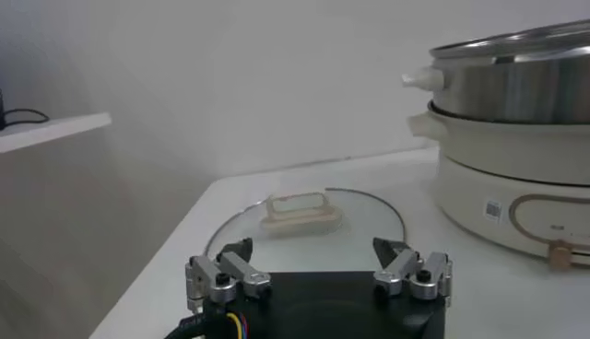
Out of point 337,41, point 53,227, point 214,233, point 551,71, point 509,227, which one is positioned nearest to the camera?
point 551,71

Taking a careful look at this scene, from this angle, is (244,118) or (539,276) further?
(244,118)

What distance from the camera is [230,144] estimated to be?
2.383 feet

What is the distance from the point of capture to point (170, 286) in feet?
1.279

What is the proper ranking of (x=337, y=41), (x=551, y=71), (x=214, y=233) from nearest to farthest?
(x=551, y=71)
(x=214, y=233)
(x=337, y=41)

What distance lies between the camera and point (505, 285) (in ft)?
0.962

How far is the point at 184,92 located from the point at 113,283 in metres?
0.645

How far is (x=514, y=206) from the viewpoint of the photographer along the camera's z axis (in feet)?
0.990

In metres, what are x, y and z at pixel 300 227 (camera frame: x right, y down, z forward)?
(0.009, 0.081, 0.463)

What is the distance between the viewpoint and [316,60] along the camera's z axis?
2.104ft

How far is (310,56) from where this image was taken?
0.639m

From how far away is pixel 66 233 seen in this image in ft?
2.838

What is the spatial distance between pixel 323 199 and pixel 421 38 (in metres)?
0.413

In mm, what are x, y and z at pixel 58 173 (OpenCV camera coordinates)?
(-622, -2, 791)

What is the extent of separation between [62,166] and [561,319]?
0.993 metres

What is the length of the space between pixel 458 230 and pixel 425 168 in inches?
8.82

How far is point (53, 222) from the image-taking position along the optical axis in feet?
2.798

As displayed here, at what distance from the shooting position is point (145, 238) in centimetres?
85.0

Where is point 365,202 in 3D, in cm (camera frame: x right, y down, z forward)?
(11.6, 4.6, 50.3)

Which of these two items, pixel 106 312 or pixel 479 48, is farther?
pixel 106 312

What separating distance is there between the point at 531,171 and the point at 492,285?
0.378 ft

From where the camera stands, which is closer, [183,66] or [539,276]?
[539,276]

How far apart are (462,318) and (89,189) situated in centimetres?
88.2
